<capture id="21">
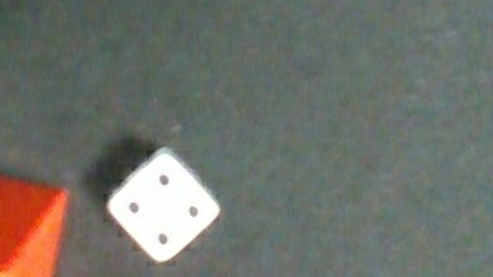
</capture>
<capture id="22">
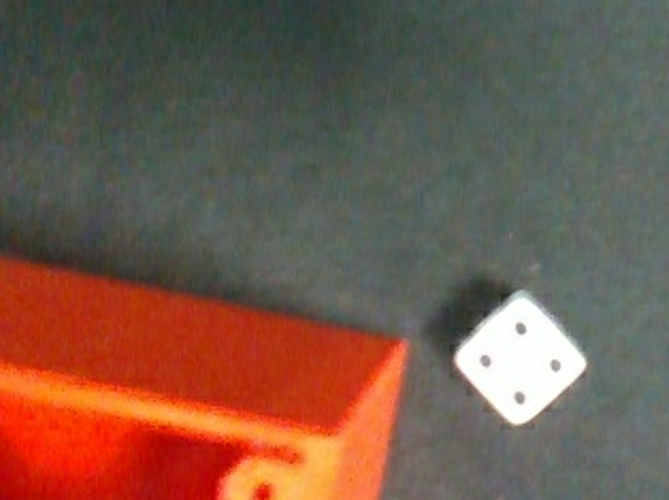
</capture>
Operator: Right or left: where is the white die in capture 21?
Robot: left
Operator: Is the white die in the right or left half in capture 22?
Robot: right
